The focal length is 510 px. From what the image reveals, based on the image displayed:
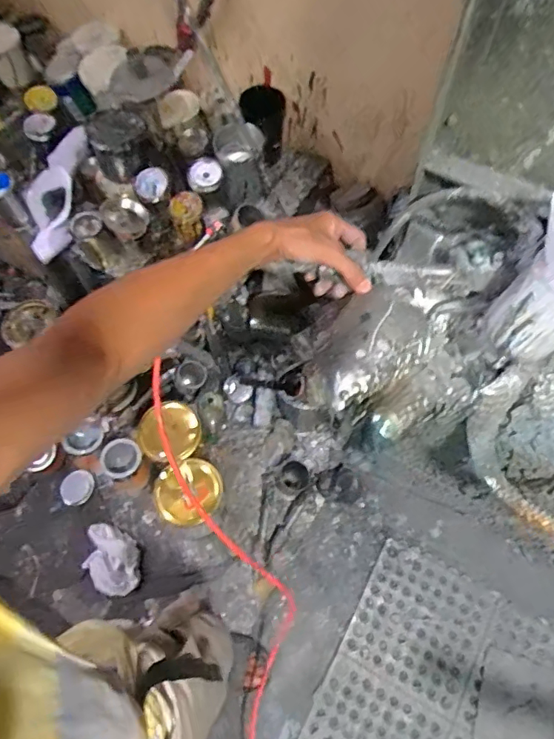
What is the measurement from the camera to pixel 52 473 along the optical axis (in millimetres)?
1499

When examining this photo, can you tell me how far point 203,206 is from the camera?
1.110m

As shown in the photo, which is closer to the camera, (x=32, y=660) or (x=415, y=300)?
(x=32, y=660)

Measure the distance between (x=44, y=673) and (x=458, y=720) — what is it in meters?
1.267

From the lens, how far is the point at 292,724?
1.216 m

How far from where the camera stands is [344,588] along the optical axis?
1360 millimetres

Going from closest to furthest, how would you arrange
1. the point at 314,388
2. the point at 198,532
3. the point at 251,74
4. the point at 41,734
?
the point at 41,734, the point at 314,388, the point at 251,74, the point at 198,532

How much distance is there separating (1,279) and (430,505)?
63.20 inches

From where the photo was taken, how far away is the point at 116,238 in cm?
108.7

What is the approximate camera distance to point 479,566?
4.409 ft

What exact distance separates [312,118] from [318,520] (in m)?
1.034

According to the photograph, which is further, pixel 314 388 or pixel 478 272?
pixel 314 388

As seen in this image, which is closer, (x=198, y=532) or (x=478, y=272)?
(x=478, y=272)

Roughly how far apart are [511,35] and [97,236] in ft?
2.854

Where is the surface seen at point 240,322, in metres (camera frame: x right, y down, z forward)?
(-0.107, -0.137, 1.482)

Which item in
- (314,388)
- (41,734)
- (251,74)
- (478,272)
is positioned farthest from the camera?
(251,74)

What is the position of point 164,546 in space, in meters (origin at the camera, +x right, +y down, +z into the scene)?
(-0.300, 0.475, 1.365)

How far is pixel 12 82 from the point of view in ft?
4.554

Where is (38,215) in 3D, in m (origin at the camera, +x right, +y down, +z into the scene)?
(-0.546, -0.353, 1.165)

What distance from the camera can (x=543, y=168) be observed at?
1.660 ft

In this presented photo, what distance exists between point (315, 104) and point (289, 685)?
1382 millimetres

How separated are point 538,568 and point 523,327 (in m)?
1.087

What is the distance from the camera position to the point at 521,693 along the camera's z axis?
4.041ft
